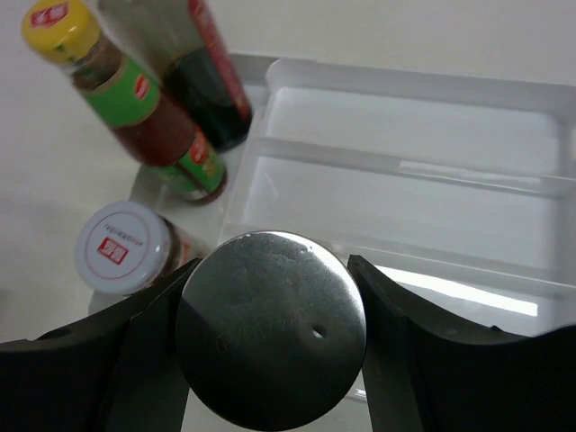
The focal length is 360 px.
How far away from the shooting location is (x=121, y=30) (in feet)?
0.67

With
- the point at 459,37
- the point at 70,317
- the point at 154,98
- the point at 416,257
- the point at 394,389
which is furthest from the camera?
the point at 459,37

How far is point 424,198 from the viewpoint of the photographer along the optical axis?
0.995 ft

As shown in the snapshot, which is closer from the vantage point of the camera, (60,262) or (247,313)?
(247,313)

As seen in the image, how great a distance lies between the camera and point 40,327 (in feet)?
1.06

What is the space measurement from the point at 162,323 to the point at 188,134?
181 millimetres

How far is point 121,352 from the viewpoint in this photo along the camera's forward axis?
0.246 feet

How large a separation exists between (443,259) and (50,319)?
35.2cm

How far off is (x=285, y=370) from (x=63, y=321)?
311mm

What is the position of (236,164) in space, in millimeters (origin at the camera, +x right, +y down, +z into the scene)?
(-51, -53, 340)

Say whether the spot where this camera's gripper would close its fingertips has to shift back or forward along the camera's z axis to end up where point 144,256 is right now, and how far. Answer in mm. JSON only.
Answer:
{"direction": "forward", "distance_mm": 73}

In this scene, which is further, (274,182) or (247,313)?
(274,182)

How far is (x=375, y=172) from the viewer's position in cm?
31.7

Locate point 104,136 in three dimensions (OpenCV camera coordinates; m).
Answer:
(-0.199, -0.089, 0.378)

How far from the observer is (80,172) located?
1.210 feet

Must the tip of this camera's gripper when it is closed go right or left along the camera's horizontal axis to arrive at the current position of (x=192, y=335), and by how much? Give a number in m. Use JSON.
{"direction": "left", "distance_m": 0.022}

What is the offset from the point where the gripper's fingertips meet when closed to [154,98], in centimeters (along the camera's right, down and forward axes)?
(-7.7, -9.3, 6.5)

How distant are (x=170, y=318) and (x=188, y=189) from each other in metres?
0.20

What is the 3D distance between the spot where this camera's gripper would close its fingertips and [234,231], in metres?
0.17

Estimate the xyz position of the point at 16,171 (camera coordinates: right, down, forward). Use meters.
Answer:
(-0.299, -0.052, 0.383)

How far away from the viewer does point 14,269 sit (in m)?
0.34

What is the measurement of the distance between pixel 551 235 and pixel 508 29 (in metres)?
0.21

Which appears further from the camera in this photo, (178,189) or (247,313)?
(178,189)

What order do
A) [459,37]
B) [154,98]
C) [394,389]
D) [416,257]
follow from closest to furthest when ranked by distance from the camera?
1. [394,389]
2. [154,98]
3. [416,257]
4. [459,37]

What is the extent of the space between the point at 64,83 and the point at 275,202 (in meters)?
0.30

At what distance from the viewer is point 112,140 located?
14.77 inches

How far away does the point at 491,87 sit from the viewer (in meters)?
0.29
